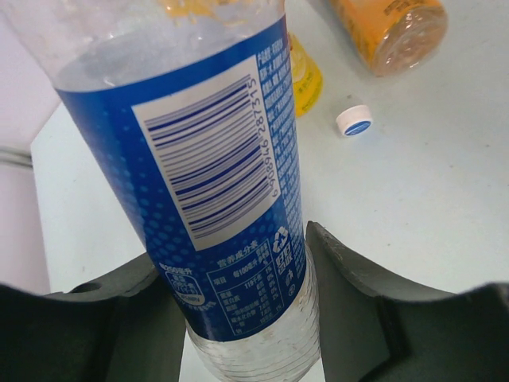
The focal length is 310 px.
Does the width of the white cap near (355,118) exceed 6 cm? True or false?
false
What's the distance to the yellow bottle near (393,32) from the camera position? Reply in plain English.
From the lens, the yellow bottle near (393,32) is about 24.2 cm away.
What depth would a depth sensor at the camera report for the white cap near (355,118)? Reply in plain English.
From where the picture was taken, the white cap near (355,118) is about 27.5 cm away.
